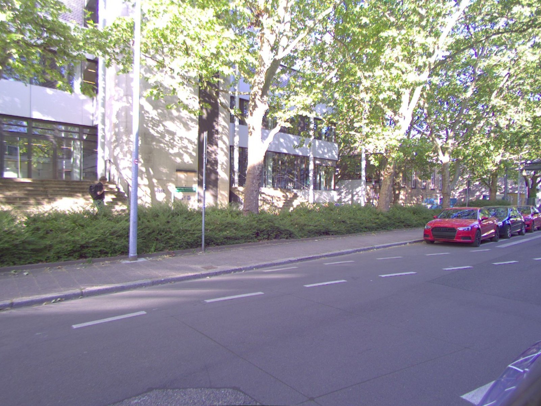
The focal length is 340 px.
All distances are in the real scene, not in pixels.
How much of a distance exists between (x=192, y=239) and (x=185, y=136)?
32.8 feet

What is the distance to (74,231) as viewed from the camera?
25.2ft

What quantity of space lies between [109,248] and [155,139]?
394 inches

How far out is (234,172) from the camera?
21104 mm

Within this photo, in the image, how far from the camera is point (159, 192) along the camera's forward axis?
16.8 metres

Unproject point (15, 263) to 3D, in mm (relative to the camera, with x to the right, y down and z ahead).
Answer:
(-5162, 1174, 6483)

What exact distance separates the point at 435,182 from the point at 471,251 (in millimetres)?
52779

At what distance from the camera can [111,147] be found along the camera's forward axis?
16381 mm

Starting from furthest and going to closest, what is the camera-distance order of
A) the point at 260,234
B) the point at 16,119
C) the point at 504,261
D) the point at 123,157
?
the point at 16,119
the point at 123,157
the point at 260,234
the point at 504,261

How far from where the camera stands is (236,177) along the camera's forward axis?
21326 millimetres

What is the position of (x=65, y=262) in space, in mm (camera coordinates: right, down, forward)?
(-4410, 1229, 6958)

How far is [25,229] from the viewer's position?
6919 mm

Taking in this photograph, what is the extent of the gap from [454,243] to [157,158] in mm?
13640

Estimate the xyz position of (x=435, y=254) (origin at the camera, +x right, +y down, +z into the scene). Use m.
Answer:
(4.78, 1.44, 10.13)

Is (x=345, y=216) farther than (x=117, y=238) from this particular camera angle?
Yes

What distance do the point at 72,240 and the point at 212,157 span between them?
12.3 m

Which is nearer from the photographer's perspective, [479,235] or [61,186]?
[479,235]

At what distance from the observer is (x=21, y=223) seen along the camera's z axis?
7510mm

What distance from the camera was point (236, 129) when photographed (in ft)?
70.0

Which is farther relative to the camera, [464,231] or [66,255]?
[464,231]

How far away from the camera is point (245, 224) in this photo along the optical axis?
1078 cm

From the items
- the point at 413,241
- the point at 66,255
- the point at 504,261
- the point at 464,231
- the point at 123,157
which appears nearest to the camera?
the point at 66,255

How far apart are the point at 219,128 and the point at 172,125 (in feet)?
9.68
